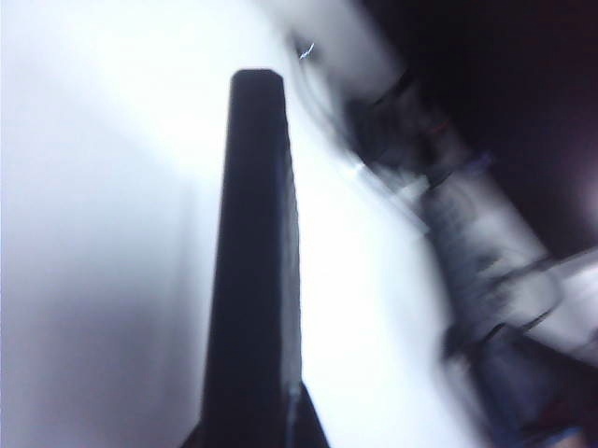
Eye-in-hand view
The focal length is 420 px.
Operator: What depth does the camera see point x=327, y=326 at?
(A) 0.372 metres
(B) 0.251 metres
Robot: B
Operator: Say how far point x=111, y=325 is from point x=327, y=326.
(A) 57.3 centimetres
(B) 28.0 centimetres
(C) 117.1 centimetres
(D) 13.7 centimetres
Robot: D
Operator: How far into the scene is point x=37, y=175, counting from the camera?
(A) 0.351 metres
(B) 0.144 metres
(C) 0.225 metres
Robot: B
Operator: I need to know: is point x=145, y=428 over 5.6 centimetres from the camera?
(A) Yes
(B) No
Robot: A
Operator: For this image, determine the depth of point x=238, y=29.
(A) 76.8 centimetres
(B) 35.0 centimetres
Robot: B
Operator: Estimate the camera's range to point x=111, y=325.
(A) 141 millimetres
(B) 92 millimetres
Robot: A
